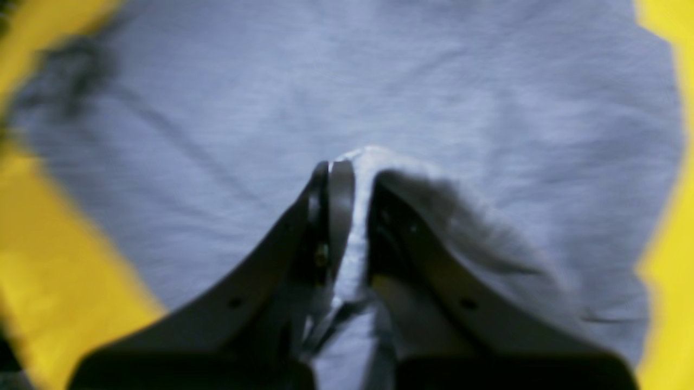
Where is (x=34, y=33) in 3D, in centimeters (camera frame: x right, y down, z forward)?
(-43.4, -22.4, 40.1)

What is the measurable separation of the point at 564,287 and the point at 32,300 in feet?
1.409

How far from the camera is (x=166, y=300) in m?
0.236

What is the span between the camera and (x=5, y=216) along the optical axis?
30.9 cm

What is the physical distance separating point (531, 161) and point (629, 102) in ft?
0.251

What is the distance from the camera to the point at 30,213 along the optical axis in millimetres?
302

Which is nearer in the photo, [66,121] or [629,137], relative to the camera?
[629,137]

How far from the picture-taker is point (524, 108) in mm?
215

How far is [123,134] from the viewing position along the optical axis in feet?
0.991

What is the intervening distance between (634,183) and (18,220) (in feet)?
1.764

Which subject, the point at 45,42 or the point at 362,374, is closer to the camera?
the point at 362,374

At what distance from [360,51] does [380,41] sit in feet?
0.064

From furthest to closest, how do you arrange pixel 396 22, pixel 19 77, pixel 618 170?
pixel 19 77
pixel 396 22
pixel 618 170

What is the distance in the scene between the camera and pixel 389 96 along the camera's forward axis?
24.5 centimetres

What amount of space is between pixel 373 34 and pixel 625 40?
19.1 centimetres

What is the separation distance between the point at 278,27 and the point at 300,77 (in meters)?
0.072

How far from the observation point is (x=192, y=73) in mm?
307

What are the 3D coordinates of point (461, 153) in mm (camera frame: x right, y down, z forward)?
(82, -30, 215)

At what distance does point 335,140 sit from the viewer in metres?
0.245

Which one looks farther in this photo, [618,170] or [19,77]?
[19,77]

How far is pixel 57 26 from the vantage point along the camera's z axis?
392mm

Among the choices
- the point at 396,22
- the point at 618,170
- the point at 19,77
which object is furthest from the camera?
the point at 19,77

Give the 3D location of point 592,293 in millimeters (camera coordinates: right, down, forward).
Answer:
(145, 58, 175)
